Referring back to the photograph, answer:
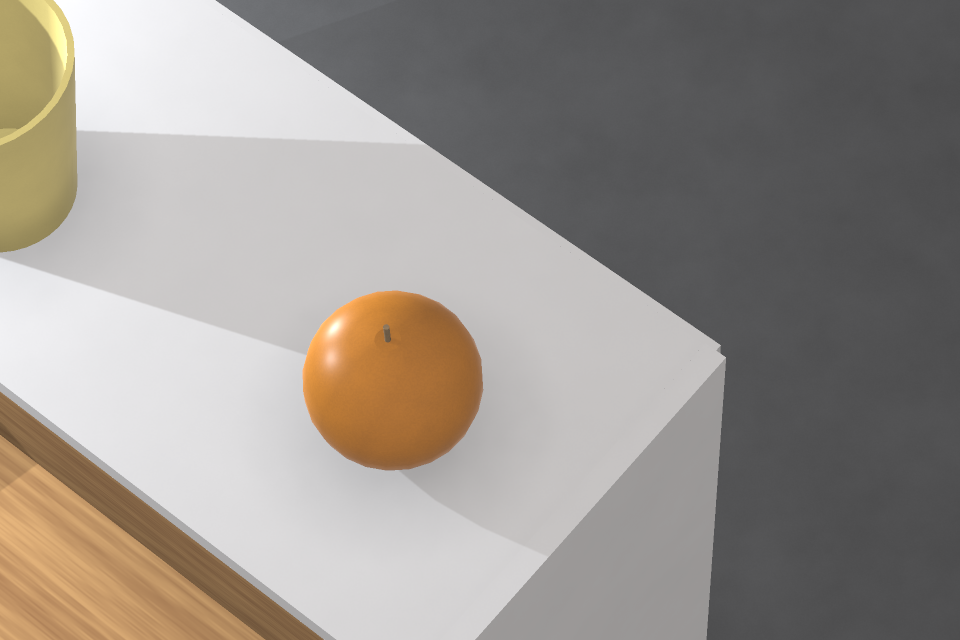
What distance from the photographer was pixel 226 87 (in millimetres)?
1357

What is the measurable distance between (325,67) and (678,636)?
1.489ft

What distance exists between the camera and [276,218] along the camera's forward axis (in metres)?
1.323

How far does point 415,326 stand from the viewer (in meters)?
1.217

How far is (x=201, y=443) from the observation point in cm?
127.0

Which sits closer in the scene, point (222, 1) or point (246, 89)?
point (246, 89)

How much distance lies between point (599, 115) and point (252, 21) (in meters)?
0.213

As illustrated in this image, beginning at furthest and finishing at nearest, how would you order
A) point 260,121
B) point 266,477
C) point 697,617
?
point 697,617 → point 260,121 → point 266,477

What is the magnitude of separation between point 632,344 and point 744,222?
1.429 feet

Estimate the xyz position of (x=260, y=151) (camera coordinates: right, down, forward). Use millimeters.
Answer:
(-96, -74, 1340)

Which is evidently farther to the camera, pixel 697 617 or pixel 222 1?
pixel 222 1

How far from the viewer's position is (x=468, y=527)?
49.05 inches

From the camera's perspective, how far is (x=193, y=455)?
1.267 metres

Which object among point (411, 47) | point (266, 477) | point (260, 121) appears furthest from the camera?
point (411, 47)

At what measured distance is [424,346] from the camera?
1.213 m

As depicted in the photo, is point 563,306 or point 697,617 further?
point 697,617

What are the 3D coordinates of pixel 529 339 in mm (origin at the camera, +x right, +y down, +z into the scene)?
(21, 8, 1288)

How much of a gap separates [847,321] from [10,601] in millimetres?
509

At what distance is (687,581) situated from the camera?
1438 millimetres

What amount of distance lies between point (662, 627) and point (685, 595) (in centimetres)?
1.9

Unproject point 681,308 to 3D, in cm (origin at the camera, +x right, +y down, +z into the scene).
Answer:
(11.1, -0.6, 168.2)

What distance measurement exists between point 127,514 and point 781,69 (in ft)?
1.771

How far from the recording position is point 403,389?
1207 millimetres
